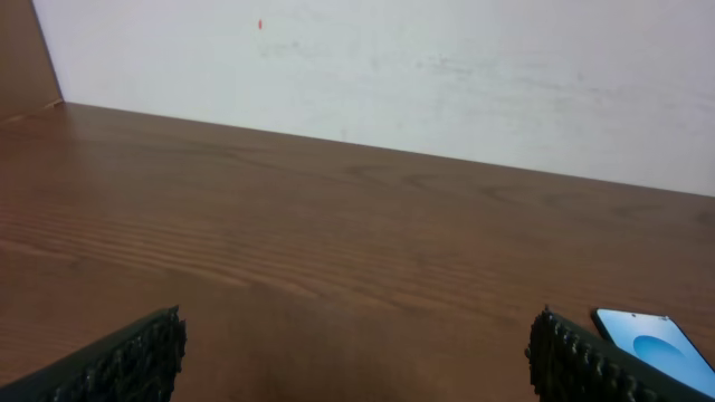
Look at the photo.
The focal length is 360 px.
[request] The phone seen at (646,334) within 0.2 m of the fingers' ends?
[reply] no
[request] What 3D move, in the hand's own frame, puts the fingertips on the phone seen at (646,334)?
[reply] right: 0.254 m; down: 0.174 m; forward: 0.164 m
